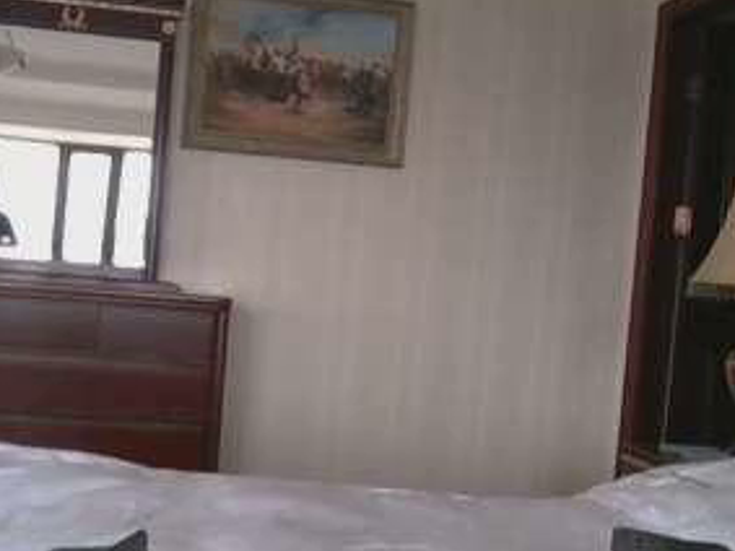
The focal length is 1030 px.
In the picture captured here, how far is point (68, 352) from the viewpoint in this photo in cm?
307.9

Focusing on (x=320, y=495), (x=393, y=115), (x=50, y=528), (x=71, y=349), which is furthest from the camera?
(x=393, y=115)

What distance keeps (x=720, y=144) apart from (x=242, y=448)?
2053 millimetres

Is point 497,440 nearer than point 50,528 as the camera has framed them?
No

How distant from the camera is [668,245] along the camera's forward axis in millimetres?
3826

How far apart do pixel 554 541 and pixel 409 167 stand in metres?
2.481

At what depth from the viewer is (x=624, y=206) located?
3.974 m

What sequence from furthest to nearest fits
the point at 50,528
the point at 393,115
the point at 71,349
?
1. the point at 393,115
2. the point at 71,349
3. the point at 50,528

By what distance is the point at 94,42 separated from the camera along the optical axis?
3.507 m

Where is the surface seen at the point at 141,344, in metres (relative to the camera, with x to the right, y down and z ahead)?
(-0.698, 0.215, 3.128)

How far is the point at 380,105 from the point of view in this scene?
3.760 m

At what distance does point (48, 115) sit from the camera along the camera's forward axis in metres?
3.480

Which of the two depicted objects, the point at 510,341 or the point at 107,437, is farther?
the point at 510,341

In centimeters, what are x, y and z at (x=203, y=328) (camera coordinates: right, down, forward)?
(-51.2, 16.9, 317.2)

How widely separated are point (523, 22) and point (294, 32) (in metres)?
0.866

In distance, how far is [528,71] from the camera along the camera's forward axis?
3888mm

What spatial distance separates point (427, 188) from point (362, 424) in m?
0.903

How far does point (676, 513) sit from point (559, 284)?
2.335m

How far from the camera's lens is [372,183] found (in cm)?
376.6

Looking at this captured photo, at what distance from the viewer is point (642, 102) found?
3981 millimetres

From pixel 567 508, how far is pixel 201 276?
2.136 metres

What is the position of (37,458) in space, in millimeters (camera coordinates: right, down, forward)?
(-526, 293, 1600)

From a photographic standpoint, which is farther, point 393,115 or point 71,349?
point 393,115
